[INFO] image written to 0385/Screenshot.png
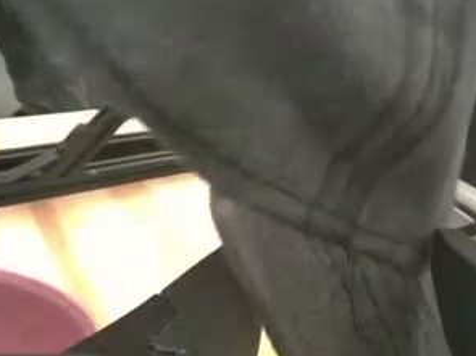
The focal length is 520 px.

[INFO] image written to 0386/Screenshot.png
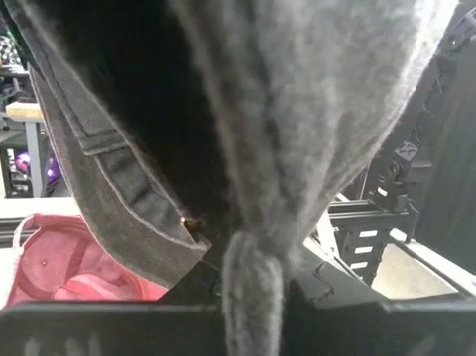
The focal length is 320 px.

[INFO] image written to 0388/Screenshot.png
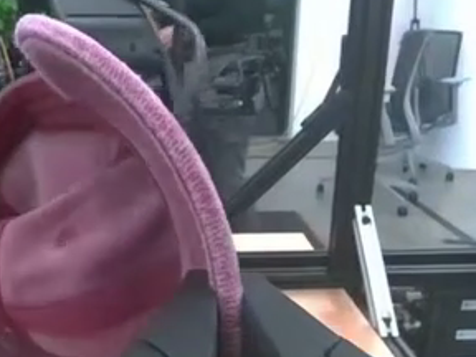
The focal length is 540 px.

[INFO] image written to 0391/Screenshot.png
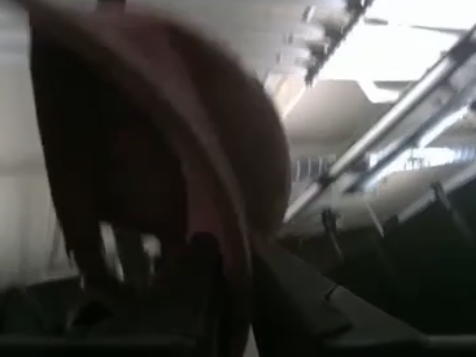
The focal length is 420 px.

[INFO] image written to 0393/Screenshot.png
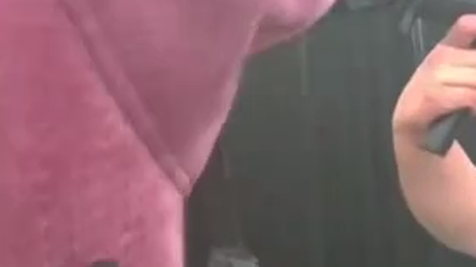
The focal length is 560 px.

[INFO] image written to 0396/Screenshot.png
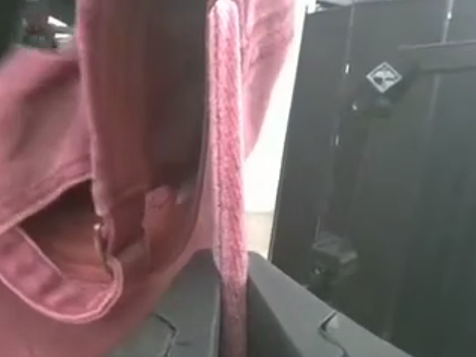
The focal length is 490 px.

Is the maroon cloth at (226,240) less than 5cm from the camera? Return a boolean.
false

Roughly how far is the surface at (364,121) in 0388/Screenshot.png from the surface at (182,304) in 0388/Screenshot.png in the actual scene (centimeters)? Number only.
55.0

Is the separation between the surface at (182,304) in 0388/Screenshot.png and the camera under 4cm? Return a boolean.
false

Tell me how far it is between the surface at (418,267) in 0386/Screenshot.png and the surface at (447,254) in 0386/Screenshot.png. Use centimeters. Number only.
22.3

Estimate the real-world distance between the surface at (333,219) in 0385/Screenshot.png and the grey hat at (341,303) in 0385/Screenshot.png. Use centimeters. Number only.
1.7

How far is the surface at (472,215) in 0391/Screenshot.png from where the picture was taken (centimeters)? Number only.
191.9

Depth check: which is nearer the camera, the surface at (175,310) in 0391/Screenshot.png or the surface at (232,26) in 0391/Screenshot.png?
surface at (175,310) in 0391/Screenshot.png

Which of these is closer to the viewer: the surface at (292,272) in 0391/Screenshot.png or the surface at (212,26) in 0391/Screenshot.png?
surface at (292,272) in 0391/Screenshot.png

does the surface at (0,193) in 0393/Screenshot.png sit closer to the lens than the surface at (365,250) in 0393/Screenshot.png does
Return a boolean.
true

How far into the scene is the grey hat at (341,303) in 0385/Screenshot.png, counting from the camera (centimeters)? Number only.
10.0

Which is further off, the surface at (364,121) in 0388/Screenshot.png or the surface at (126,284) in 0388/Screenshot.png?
surface at (364,121) in 0388/Screenshot.png

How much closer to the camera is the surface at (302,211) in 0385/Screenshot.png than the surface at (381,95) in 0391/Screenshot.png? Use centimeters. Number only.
301.8

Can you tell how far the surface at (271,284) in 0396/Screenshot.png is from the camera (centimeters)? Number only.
8.7

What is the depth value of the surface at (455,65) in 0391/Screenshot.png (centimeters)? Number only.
281.3

